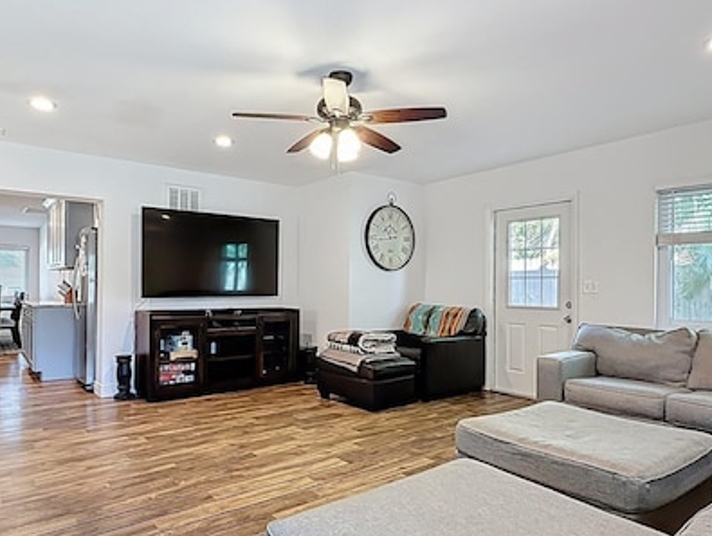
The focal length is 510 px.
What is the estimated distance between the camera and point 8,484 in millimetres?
2642

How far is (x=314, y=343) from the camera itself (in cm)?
608

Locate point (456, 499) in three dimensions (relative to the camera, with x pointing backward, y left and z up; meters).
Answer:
(-1.52, -0.31, -0.71)

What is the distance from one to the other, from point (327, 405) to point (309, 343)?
153 centimetres

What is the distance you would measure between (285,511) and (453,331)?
3366mm

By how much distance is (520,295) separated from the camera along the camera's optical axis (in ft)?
17.7

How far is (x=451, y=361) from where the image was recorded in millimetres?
5122

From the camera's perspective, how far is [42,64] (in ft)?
9.64

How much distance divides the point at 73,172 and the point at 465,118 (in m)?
3.56

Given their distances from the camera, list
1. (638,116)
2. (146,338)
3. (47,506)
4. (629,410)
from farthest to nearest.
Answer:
(146,338)
(638,116)
(629,410)
(47,506)

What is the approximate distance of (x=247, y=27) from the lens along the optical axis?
8.49 ft

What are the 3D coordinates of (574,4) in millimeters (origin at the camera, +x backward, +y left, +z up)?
(-2477, -970, 1166)

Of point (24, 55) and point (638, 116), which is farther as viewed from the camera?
point (638, 116)

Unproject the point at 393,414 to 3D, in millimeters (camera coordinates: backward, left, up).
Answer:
(-4392, -321, -1303)

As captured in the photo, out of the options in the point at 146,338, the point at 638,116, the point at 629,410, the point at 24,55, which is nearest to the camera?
the point at 24,55

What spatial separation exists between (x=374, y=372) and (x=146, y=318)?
225 centimetres

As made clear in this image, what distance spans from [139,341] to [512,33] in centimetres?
416

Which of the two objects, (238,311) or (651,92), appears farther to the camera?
(238,311)

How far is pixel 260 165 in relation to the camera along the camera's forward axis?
5.31 meters

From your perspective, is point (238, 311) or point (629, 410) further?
point (238, 311)

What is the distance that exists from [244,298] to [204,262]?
734 mm

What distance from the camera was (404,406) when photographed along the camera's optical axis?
15.3 ft

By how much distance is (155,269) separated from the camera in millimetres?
5059
